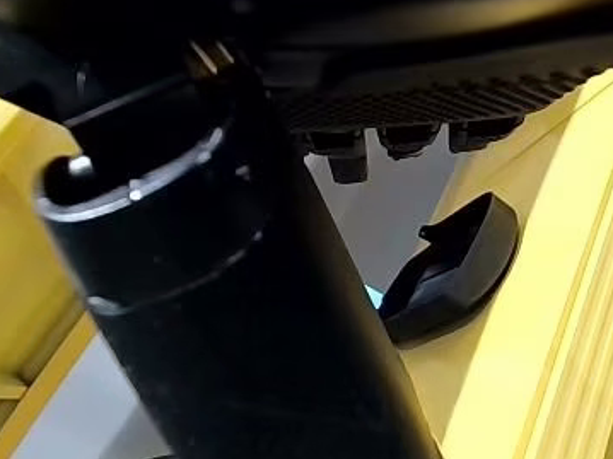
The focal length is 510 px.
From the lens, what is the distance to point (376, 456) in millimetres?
65

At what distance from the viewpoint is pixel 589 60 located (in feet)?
0.20

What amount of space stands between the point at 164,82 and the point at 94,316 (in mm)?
27

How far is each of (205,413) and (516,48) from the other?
55mm

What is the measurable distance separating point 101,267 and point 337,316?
2.7 centimetres

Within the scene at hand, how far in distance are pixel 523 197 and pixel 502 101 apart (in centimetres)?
48.8

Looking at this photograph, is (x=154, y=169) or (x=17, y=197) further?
(x=17, y=197)

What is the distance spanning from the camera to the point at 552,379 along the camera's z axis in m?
0.32

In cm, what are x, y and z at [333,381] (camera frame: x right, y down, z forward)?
(0.3, 1.9, 6.2)

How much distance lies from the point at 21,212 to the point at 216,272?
0.34 metres

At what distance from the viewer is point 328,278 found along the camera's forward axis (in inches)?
2.47

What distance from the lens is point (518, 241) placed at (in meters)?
0.47

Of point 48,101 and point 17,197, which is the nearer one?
point 48,101

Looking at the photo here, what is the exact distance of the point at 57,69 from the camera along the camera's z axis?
59 millimetres

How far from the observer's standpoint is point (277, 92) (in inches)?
2.57

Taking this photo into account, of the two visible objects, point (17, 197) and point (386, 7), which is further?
point (17, 197)

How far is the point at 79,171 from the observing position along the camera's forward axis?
0.06m

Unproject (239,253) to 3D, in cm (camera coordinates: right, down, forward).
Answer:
(-0.7, 0.3, 5.8)

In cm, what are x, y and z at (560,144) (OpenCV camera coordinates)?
(24.9, -8.4, 49.9)

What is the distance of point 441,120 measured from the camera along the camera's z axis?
0.07 meters
